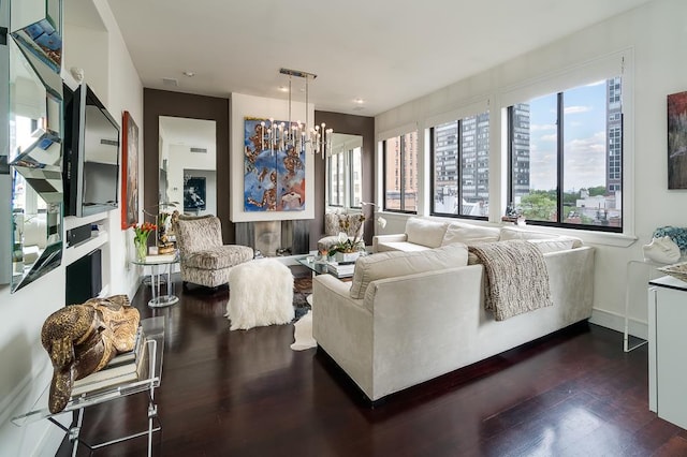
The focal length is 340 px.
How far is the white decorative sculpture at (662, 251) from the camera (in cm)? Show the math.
Edge pixels: (643, 250), (680, 250)
Real size ≈ 28.2 cm
Size in the image = 680 - 643 = 37 px
Depth = focal length · real size / size in the image = 340 · 28.2 / 37 = 259.1 cm
